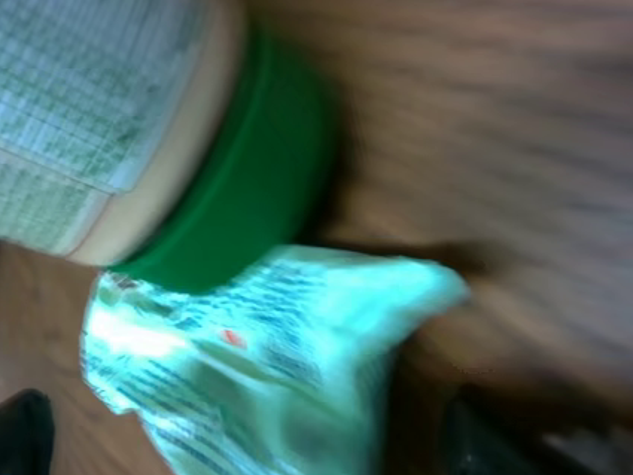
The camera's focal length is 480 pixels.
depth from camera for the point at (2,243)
30.1 cm

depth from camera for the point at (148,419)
11.9 cm

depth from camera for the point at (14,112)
6.3 cm

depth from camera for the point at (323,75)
11.9 cm

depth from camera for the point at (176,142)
7.7 cm

